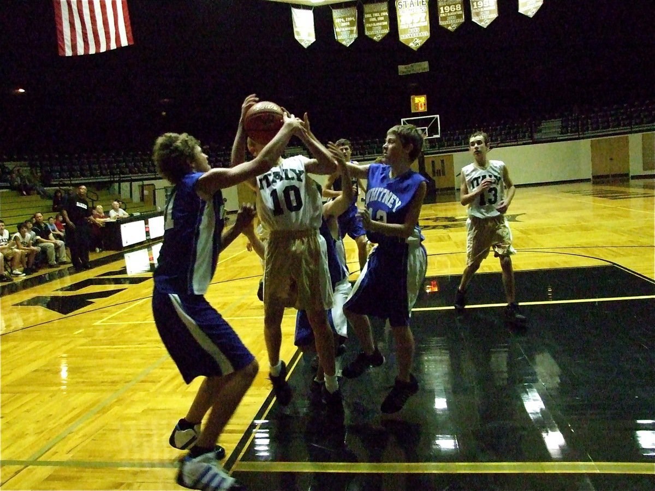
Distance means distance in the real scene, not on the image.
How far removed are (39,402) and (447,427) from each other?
2813mm

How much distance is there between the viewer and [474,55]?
71.9 ft

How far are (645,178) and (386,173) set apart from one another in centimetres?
2235

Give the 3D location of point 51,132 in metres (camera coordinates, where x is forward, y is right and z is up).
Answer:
(18.64, -10.41, 4.26)

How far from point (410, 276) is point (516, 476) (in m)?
1.15

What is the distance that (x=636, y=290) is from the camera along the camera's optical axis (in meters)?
4.95

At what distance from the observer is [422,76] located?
23031 mm

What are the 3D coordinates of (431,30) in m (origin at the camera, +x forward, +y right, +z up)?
(19.30, 4.05, 8.37)

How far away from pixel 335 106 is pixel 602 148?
39.9ft

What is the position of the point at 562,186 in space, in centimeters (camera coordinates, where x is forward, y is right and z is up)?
(2148, 1019, 255)

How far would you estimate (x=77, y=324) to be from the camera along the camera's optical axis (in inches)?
221

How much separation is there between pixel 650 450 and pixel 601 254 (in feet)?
16.6

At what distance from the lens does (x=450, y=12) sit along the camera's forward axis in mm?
11664

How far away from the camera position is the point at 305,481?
2.29m

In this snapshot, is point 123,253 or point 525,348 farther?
point 123,253

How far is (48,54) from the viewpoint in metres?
15.5

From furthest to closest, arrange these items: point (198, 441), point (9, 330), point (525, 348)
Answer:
1. point (9, 330)
2. point (525, 348)
3. point (198, 441)

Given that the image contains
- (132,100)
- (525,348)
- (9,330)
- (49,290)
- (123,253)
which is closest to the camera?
(525,348)

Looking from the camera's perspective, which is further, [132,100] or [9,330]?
[132,100]

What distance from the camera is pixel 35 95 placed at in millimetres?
17578

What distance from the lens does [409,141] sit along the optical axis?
9.29ft

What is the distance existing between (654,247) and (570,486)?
6.07m
